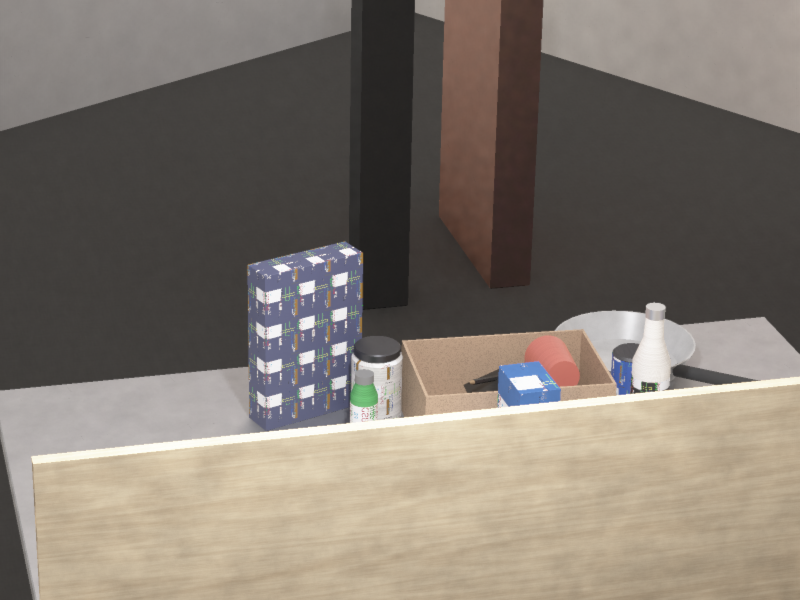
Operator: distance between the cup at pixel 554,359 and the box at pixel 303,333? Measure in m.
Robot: 0.40 metres.
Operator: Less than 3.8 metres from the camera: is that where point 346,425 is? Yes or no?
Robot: Yes.
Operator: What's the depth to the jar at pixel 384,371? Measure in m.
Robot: 3.50 metres.
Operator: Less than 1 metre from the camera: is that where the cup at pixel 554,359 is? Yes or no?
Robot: No.
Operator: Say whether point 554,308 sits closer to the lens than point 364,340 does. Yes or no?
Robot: No.
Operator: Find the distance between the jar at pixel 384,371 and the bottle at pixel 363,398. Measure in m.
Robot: 0.07 metres.
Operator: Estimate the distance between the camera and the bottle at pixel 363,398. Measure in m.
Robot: 3.45 metres.
